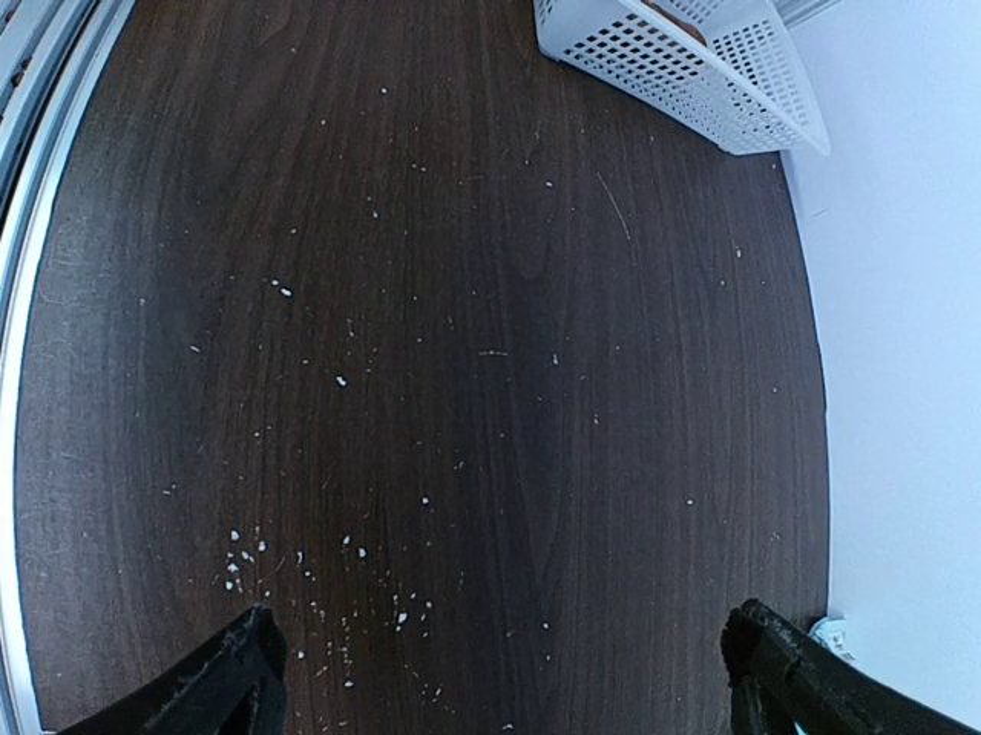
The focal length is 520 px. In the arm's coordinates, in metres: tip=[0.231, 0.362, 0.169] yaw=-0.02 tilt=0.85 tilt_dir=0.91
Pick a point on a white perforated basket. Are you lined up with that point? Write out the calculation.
White perforated basket: at (741, 92)
Going straight down, the gripper lands at: (316, 551)
Gap right in the image ≈ 0.276 m
Gap up in the image ≈ 0.328 m
Image right, in the arm's axes = (cos(yaw), sin(yaw)) = (cos(-0.02), sin(-0.02)) = (1.000, -0.020)
Image up, in the arm's axes = (-sin(yaw), cos(yaw)) = (0.020, 1.000)
Move = gap right × image right + gap up × image up = 0.276 × (1.000, -0.020) + 0.328 × (0.020, 1.000) = (0.283, 0.322) m
New position = tip + move = (0.231, 0.362) + (0.283, 0.322) = (0.514, 0.684) m
Length of the move = √(0.283² + 0.322²) = 0.429 m
Lined up (within 0.02 m)? 0.429 ≥ 0.02, so no
